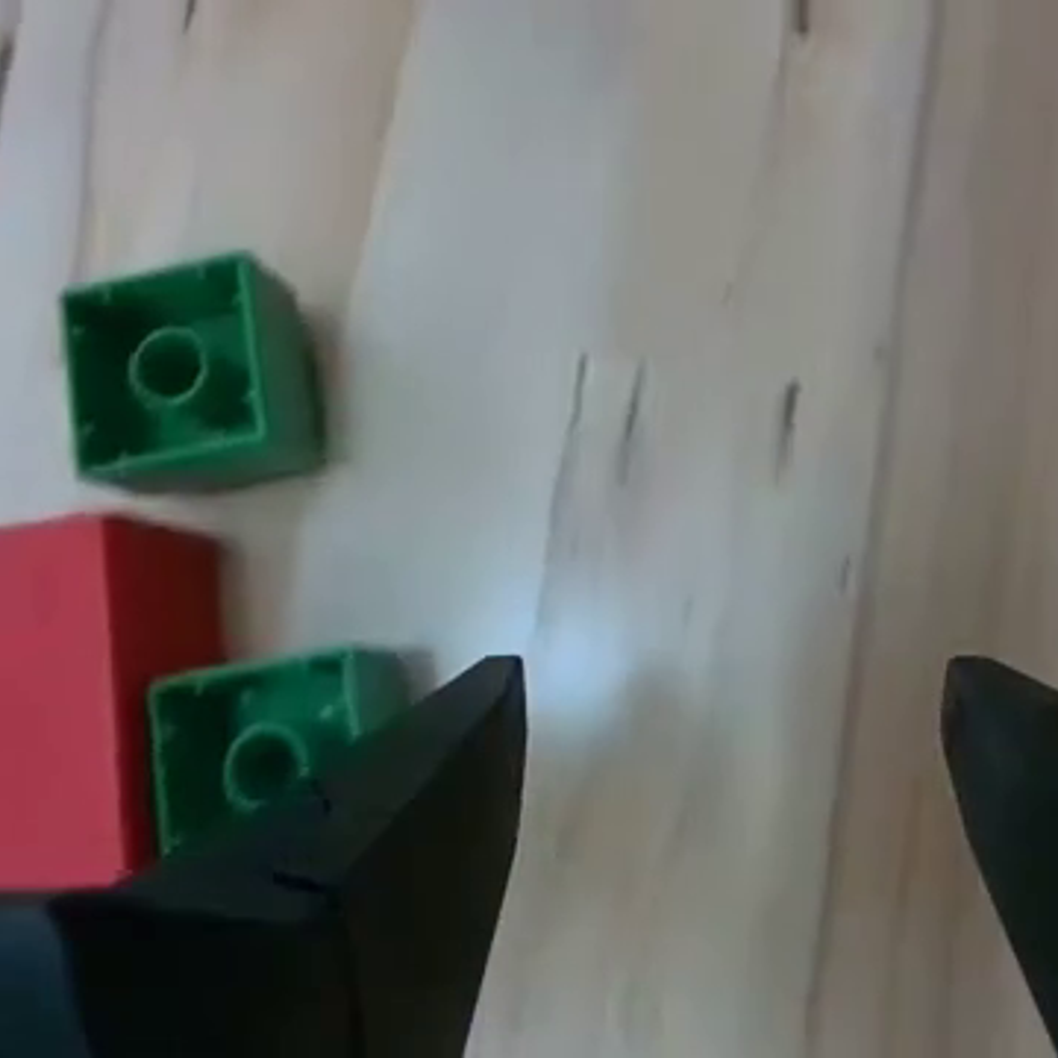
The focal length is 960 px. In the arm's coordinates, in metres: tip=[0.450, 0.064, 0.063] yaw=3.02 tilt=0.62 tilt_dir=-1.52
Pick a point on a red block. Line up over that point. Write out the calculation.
Red block: at (72, 601)
Going straight down, the gripper lands at: (757, 729)
Offset right in the image ≈ -0.098 m
Offset up in the image ≈ 0.016 m
Image right, in the arm's axes = (cos(yaw), sin(yaw)) = (cos(3.02), sin(3.02)) = (-0.993, 0.121)
Image up, in the arm's axes = (-sin(yaw), cos(yaw)) = (-0.121, -0.993)
Move = offset right × image right + offset up × image up = -0.098 × (-0.993, 0.121) + 0.016 × (-0.121, -0.993) = (0.095, -0.028) m
New position = tip + move = (0.450, 0.064) + (0.095, -0.028) = (0.545, 0.036) m
Length of the move = √(0.095² + (-0.028)²) = 0.099 m
Lined up to begin with (within 0.02 m)? 0.099 ≥ 0.02, so no
